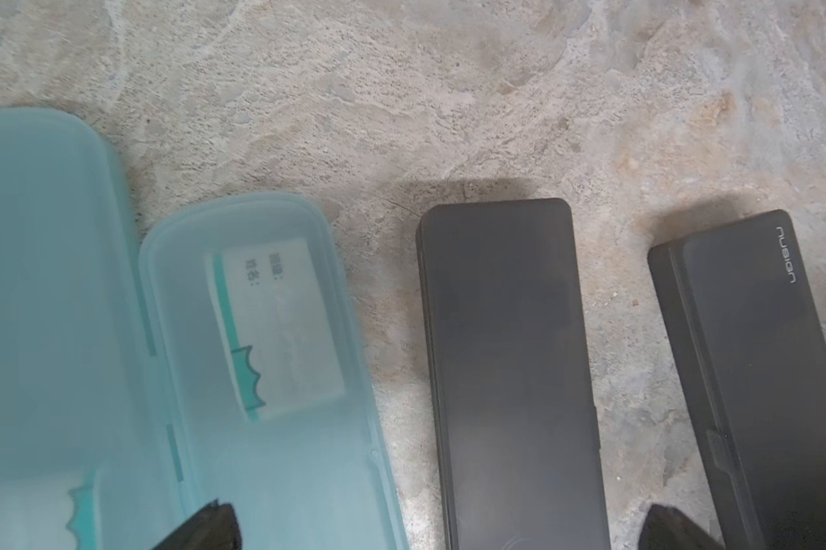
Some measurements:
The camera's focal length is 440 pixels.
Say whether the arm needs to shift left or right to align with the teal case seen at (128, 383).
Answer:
left
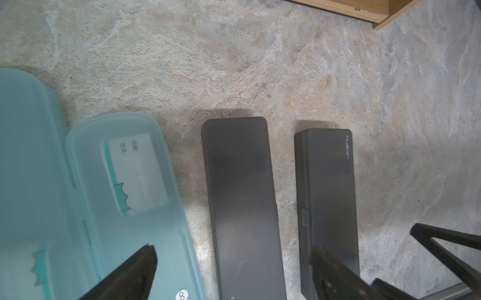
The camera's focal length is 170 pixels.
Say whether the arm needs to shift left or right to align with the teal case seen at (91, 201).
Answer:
left
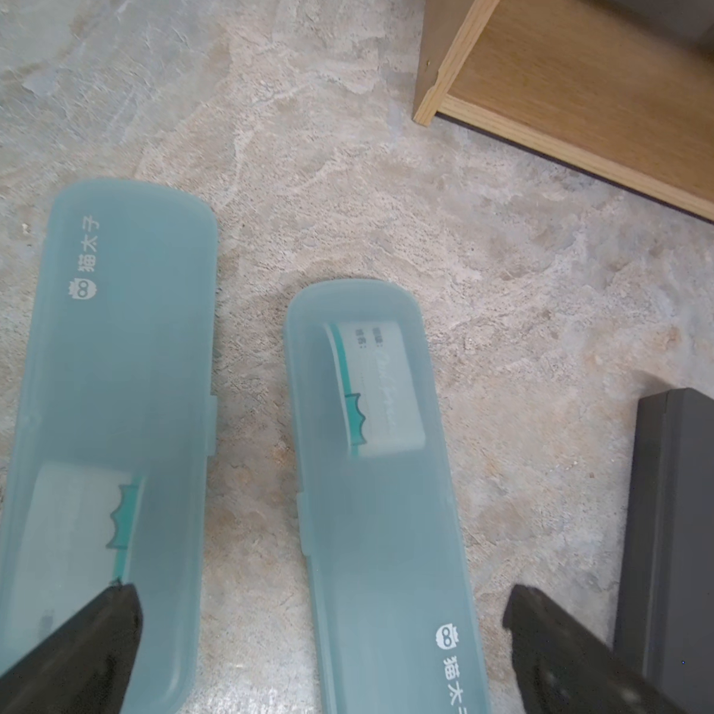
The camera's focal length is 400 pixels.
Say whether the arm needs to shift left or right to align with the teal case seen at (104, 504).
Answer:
left
